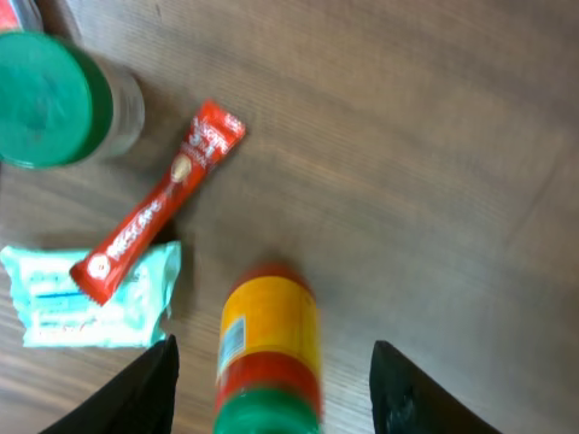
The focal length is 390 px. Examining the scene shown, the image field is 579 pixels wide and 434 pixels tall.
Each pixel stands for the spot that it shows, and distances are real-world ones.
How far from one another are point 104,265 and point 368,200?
7.41 inches

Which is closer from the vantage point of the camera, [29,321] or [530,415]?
[29,321]

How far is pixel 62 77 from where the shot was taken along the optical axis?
18.1cm

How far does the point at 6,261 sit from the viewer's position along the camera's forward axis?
0.870 feet

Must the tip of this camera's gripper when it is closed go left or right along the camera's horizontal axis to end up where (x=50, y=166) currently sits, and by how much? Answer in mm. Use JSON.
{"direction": "left", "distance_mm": 117}

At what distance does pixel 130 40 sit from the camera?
25.6 centimetres

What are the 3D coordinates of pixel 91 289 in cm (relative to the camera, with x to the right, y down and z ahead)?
(-13.1, 4.8, 25.2)

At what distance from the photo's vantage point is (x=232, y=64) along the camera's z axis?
0.263 metres

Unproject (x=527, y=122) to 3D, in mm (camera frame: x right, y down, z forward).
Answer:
(167, -67, 280)

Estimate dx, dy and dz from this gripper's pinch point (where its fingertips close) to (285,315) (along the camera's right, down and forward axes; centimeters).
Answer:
(0.1, 2.3, 13.5)

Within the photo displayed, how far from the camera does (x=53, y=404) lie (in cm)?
31.8

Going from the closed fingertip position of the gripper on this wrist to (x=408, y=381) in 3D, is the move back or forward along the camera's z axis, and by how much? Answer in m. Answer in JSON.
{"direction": "back", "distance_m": 0.023}

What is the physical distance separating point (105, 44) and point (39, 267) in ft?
0.520

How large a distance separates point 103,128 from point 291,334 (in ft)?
0.491

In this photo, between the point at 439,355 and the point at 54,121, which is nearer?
the point at 54,121

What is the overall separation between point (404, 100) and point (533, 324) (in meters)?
0.207

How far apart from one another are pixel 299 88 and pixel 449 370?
254 mm

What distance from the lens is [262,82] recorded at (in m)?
0.267

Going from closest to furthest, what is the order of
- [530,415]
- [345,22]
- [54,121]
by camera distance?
[54,121] → [345,22] → [530,415]

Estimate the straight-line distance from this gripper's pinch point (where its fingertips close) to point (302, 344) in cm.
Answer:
13.0

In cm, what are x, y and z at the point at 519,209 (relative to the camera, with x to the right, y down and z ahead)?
(17.0, -0.6, 29.5)

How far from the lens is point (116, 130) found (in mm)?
217

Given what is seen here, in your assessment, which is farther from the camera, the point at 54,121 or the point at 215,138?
the point at 215,138

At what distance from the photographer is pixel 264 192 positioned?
28.5 centimetres

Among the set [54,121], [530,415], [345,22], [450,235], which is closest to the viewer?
[54,121]

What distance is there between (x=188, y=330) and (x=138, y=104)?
0.175 metres

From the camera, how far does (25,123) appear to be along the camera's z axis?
7.29 inches
